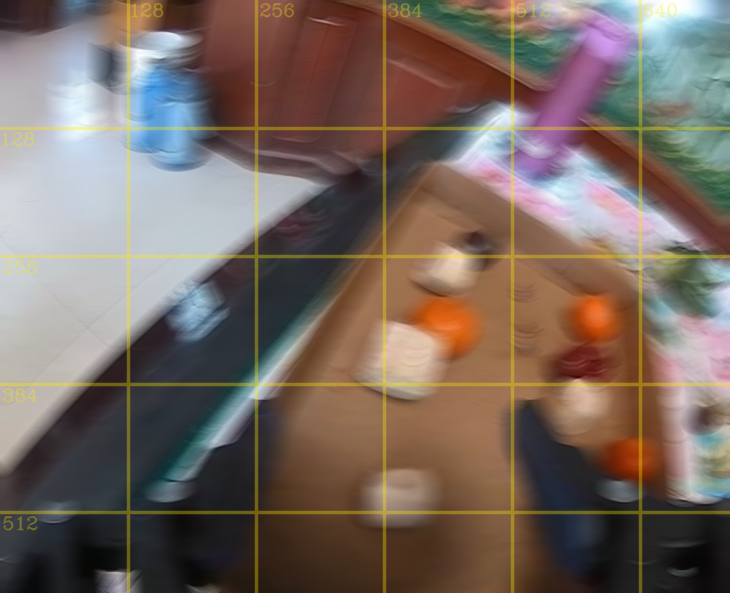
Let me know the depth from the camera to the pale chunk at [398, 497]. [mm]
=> approx. 144 millimeters
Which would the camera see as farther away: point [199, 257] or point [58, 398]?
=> point [199, 257]
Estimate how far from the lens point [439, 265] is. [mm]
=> approx. 238 millimeters
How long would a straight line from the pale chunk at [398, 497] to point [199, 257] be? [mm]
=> approx. 1196 millimeters
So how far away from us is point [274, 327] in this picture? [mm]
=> approx. 209 millimeters
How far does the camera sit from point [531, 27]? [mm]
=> approx. 1045 millimeters
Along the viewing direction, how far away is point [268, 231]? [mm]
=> approx. 263 millimeters
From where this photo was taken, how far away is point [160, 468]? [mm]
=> approx. 142 millimeters
